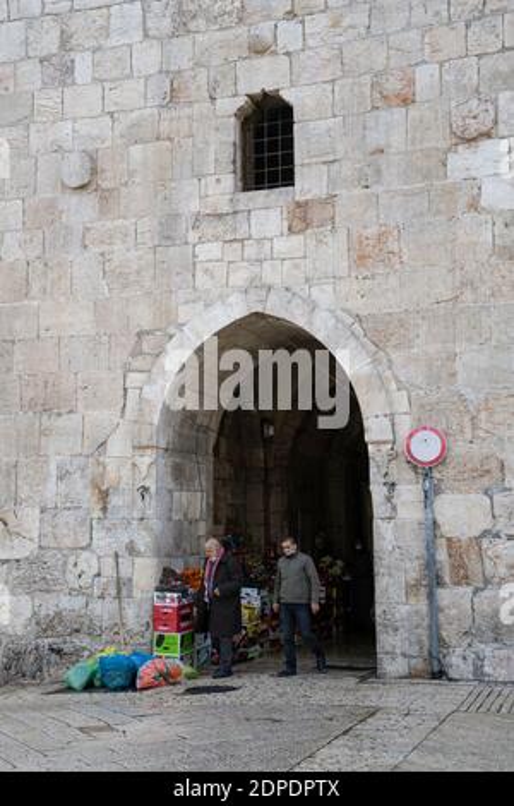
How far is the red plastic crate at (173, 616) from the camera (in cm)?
790.6
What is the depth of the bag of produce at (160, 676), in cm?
738.3
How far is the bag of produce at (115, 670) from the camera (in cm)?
738.5
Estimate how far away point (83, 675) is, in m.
7.547
